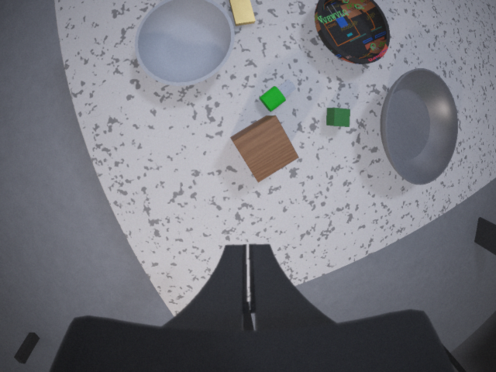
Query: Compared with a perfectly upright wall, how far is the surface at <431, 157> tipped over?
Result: 37°.
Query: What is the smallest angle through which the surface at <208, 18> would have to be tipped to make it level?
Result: 48°.
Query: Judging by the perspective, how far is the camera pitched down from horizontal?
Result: 72°.
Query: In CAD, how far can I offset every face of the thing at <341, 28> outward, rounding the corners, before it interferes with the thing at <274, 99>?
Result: 51 mm.
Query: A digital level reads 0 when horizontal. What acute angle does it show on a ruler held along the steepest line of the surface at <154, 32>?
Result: 49°.
